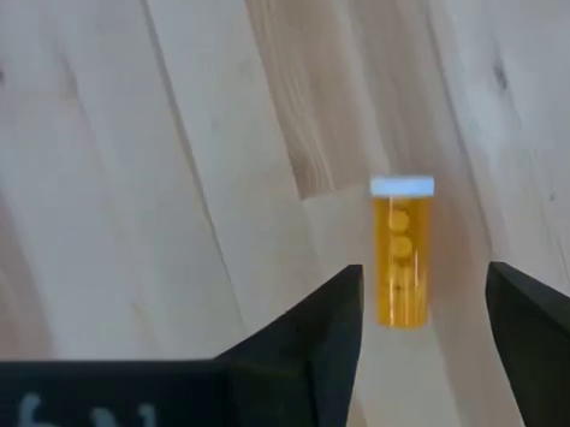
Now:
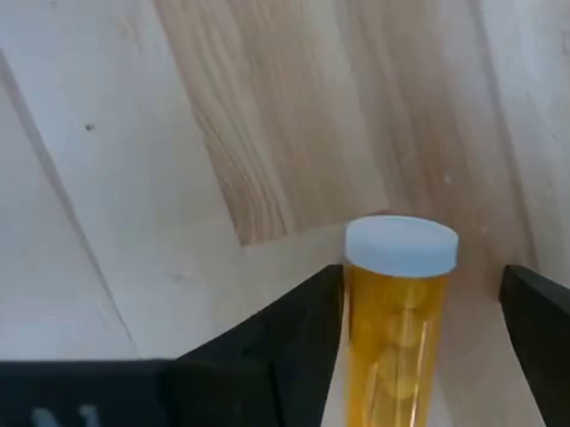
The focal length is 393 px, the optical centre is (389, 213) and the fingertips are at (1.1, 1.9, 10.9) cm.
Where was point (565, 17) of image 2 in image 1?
[488, 68]
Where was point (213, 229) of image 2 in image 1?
[282, 182]
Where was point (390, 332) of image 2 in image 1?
[394, 250]
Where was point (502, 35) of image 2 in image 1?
[455, 79]
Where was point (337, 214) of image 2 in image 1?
[360, 179]
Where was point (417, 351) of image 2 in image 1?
[413, 264]
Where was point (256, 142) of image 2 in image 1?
[311, 125]
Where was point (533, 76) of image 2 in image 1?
[473, 103]
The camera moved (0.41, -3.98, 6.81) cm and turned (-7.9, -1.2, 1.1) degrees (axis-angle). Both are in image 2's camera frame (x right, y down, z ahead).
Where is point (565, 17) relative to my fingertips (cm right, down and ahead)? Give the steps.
In image 1: (488, 68)
Lens distortion: small
Without the rotation = (488, 68) rotated by (7.9, 1.2, -1.1) degrees = (500, -1)
Parallax in x = 500 - 565 = -65 px
Pixels from centre = 500 - 389 = 111 px
Depth = (focal length * move right - pixels from centre * move ahead) / parallax = (393 * 0.41 - 111 * 6.81) / (-65) = (161.13 - 755.91) / (-65) = -594.78 / (-65) = 9.2 cm
Right of the camera = (x - centre x) * depth / focal length = (565 - 389) * 9.2 / 393 = 4.1 cm
Down from the camera = (y - centre y) * depth / focal length = (17 - 213) * 9.2 / 393 = -4.6 cm
Offset = (right, down, depth) - fingertips = (4.1, -4.6, 9.2) - (1.1, 1.9, 10.9) = (3.0, -6.5, -1.7) cm
Between the fingers? no
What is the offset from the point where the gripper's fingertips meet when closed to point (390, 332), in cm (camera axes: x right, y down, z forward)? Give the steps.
In image 1: (394, 250)
Lens distortion: small
Without the rotation = (394, 250) rotated by (7.9, 1.2, -1.1) degrees = (402, 196)
Parallax in y = 196 - 332 = -136 px
Pixels from centre = 196 - 213 = -17 px
Depth = (focal length * move down - pixels from centre * move ahead) / parallax = (393 * (-3.98) - (-17) * 6.81) / (-136) = (-1564.14 - (-115.77)) / (-136) = -1448.37 / (-136) = 10.6 cm
Right of the camera = (x - centre x) * depth / focal length = (390 - 389) * 10.6 / 393 = 0.0 cm
Down from the camera = (y - centre y) * depth / focal length = (332 - 213) * 10.6 / 393 = 3.2 cm
Offset = (right, down, depth) - fingertips = (0.0, 3.2, 10.6) - (1.1, 1.9, 10.9) = (-1.1, 1.3, -0.3) cm
Between the fingers? maybe
